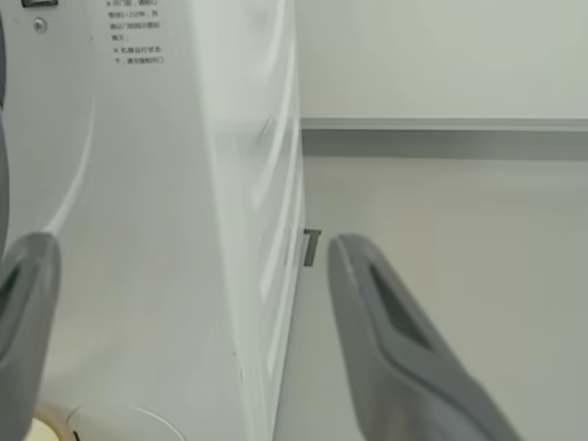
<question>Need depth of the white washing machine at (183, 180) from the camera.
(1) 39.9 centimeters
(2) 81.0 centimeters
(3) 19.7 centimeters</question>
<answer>(1)</answer>
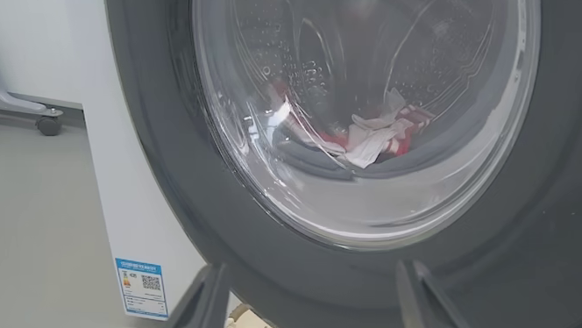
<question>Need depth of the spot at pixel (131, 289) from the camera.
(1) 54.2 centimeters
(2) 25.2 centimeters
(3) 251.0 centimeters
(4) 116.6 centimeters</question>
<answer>(1)</answer>
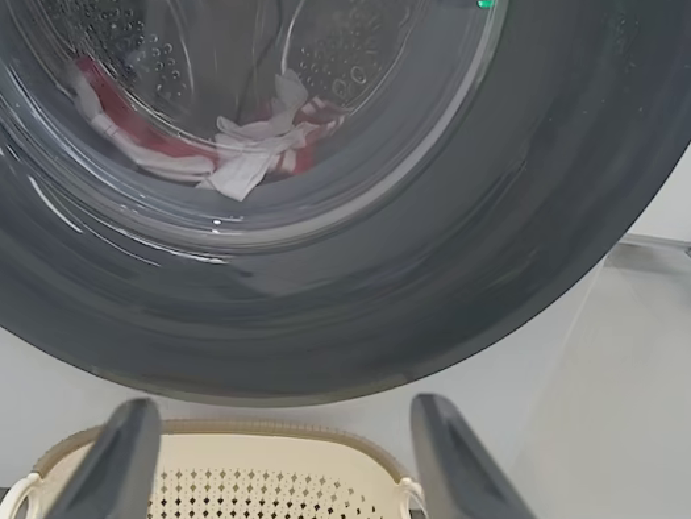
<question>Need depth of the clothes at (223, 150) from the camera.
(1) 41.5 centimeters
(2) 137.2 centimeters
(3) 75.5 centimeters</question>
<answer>(1)</answer>
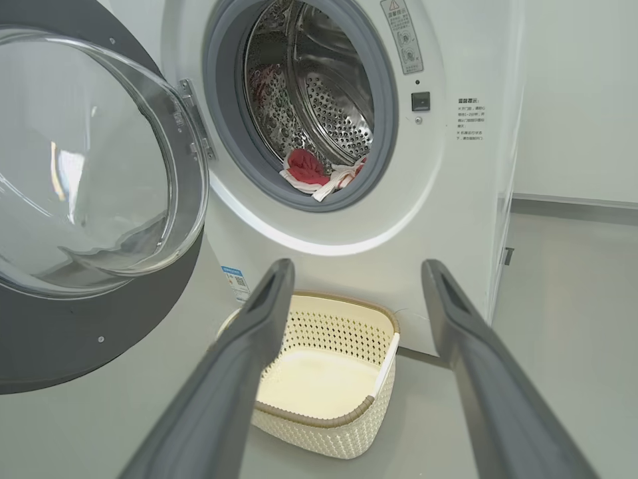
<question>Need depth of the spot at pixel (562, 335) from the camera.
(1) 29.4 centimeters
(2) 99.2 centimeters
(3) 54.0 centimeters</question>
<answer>(3)</answer>
